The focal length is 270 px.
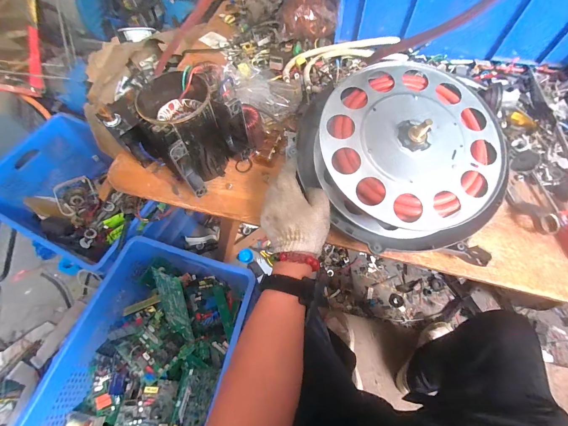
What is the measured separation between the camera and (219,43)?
0.641 metres

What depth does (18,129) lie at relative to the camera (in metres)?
1.069

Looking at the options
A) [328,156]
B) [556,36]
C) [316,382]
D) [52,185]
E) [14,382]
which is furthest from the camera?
[52,185]

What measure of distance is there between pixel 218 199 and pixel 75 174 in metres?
1.156

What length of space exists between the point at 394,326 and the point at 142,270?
2.987ft

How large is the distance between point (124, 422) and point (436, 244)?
0.833 m

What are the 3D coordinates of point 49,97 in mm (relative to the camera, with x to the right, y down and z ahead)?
(-1046, -512, 1212)

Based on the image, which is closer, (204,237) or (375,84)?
(375,84)

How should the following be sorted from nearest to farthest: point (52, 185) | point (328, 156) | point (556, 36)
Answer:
point (328, 156) < point (556, 36) < point (52, 185)

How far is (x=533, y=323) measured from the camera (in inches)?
41.20

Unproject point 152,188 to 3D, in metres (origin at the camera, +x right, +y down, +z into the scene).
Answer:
(-0.226, -0.041, 0.467)

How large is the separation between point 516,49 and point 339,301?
91.2 cm

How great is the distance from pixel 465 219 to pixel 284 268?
0.249 m

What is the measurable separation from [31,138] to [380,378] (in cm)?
153.6

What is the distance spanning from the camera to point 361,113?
0.396 m

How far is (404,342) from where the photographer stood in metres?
0.980

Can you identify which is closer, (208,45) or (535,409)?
(535,409)

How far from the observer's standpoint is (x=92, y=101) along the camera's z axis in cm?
103.4

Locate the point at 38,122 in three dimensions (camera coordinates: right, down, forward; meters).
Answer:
(-1.095, -0.402, 1.212)

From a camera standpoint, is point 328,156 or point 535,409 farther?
point 535,409

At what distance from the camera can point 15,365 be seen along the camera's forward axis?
91.6 centimetres

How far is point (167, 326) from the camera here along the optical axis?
32.65 inches

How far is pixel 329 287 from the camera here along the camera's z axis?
1115 millimetres
